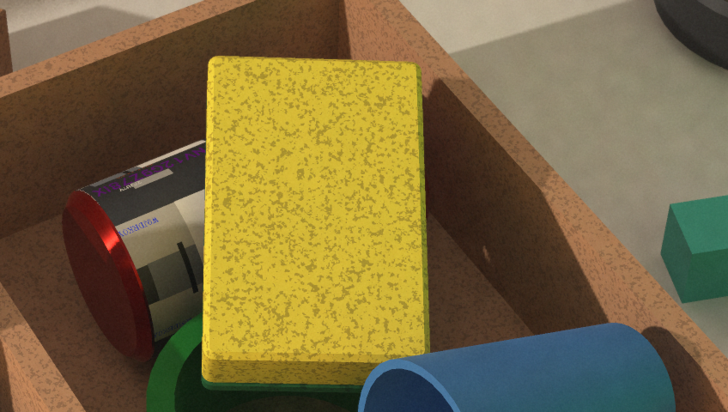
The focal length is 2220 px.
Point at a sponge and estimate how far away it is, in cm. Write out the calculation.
Position in the image: (312, 222)
Edges: (314, 392), (321, 59)
Apparent size = sqrt((321 - 314)**2 + (392 - 59)**2) = 333 px
Physical size ~ 11.5 cm
Distance = focal length * physical size / apparent size = 2220 * 11.5 / 333 = 76.7 cm
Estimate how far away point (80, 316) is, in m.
0.824
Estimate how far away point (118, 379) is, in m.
0.805
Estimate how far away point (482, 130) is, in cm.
79.9
